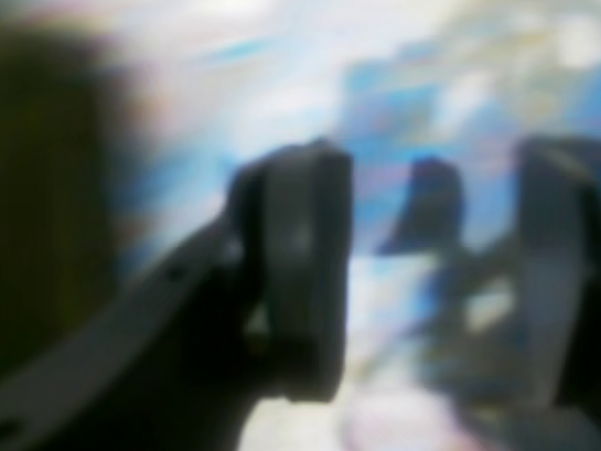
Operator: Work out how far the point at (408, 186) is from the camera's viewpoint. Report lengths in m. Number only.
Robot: 0.201
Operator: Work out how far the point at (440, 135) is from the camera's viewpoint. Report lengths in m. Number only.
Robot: 0.197
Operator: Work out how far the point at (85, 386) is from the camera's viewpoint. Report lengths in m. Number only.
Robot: 0.068
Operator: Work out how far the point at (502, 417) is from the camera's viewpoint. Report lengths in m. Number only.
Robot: 0.214
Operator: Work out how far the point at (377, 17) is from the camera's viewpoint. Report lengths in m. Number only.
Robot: 0.191
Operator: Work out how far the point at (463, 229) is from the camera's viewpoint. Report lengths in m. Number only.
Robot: 0.202
